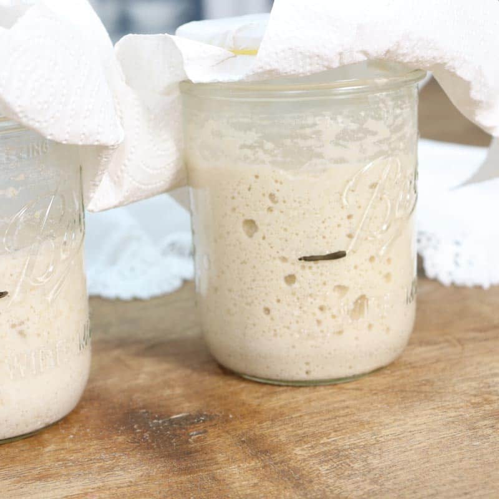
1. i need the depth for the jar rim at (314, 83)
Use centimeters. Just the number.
50.2
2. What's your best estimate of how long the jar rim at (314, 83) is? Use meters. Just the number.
0.092
